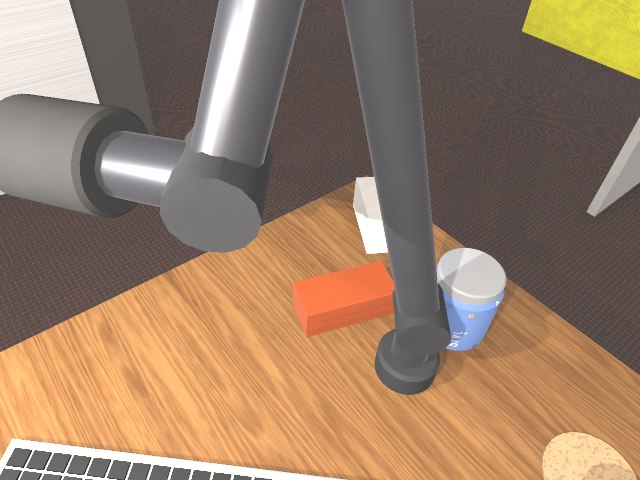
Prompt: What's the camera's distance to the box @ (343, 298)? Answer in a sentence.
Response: The box @ (343, 298) is at a depth of 57.8 cm.

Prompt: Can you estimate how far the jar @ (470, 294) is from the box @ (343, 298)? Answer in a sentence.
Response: Taking depth into account, the box @ (343, 298) and the jar @ (470, 294) are 14.4 cm apart.

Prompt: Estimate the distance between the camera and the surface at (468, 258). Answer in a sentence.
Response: In camera coordinates, the surface at (468, 258) has a depth of 55.3 cm.

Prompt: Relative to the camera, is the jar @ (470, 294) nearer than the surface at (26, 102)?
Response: No

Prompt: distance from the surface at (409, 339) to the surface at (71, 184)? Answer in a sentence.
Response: The surface at (409, 339) and the surface at (71, 184) sit about 32.6 cm from each other.

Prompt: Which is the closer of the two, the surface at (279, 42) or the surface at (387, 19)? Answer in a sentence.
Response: Of the surface at (279, 42) and the surface at (387, 19), nearest the camera position is the surface at (279, 42).

